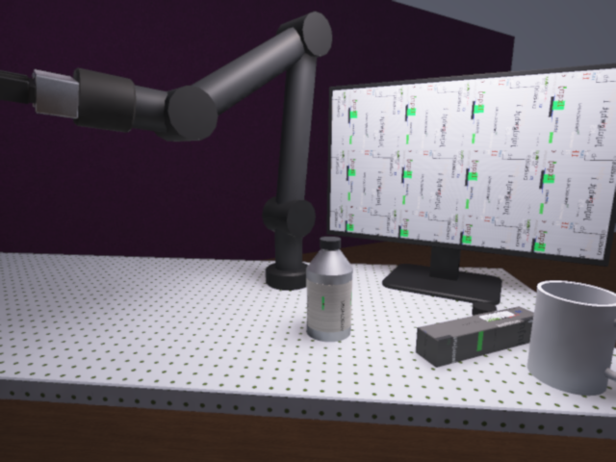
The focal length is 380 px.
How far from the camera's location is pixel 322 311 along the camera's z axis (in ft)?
1.739

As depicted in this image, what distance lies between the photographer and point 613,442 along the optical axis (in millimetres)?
1307

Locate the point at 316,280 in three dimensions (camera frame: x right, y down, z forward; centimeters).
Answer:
(1.1, 6.9, 52.6)

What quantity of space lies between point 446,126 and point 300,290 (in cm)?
42.4

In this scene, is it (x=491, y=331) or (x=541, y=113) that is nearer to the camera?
(x=491, y=331)

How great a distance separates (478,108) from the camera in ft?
2.275

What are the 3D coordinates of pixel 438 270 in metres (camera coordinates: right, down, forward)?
(0.273, 0.084, 0.789)

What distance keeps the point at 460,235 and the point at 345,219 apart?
0.248 metres

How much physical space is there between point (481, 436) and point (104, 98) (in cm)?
151.2

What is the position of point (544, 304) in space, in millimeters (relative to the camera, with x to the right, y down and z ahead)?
(275, 86, 439)

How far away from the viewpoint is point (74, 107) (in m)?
0.440

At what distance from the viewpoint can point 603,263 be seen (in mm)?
645

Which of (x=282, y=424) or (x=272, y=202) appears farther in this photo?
(x=282, y=424)

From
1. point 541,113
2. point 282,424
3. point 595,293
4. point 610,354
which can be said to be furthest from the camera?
point 282,424

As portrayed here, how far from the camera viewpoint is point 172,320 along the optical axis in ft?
1.985

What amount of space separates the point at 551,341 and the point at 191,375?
0.423m

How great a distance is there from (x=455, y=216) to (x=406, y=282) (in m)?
0.164

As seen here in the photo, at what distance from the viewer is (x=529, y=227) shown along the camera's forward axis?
0.688 metres

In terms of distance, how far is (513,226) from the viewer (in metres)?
0.700

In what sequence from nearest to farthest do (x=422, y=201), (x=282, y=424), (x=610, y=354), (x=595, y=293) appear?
1. (x=610, y=354)
2. (x=595, y=293)
3. (x=422, y=201)
4. (x=282, y=424)

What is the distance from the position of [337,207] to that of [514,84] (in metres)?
0.412

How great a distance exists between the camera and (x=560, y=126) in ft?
2.100

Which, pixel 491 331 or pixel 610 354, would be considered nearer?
pixel 610 354
